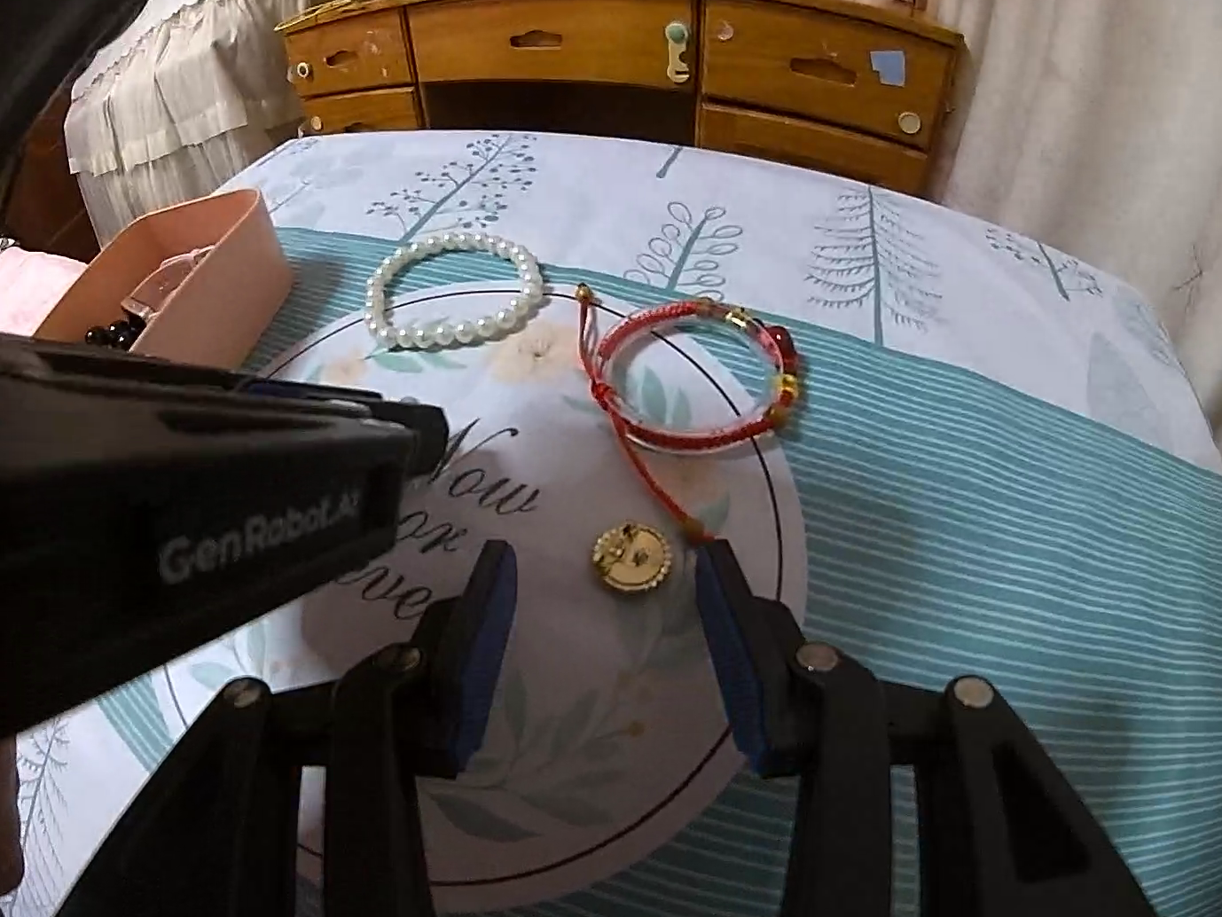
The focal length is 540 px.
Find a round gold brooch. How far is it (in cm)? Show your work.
Position in the image: (637, 559)
Edges: (597, 574), (669, 543)
Apparent span = √((669 - 597)² + (574 - 543)²) = 78 px
Real span ≈ 2.0 cm
Distance from the camera = focal length · real span / apparent span = 540 · 2.0 / 78 = 13.8 cm
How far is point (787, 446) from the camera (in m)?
0.15
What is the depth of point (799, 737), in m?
0.06
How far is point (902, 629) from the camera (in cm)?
11.4
